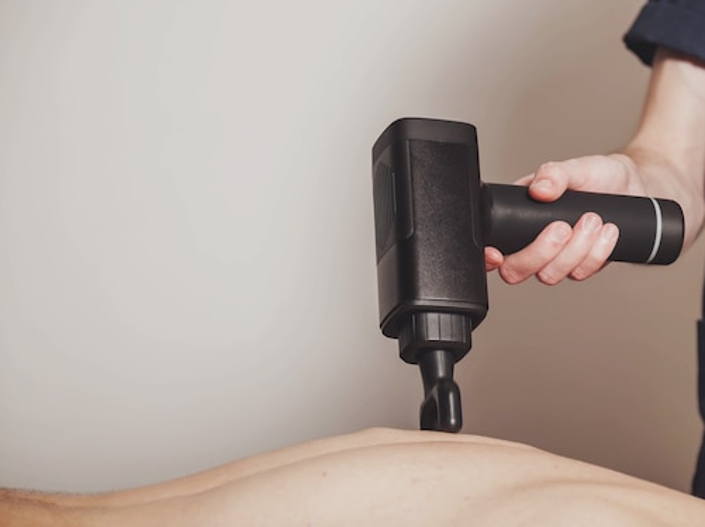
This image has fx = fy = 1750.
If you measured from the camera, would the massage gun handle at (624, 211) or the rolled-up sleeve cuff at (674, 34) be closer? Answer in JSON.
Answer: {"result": "massage gun handle"}
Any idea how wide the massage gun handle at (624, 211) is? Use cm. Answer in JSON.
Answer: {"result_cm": 5.0}
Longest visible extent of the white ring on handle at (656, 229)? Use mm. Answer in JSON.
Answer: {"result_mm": 46}
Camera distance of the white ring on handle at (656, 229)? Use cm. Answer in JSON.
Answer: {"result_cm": 127.4}
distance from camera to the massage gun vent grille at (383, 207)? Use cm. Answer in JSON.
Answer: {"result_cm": 121.4}
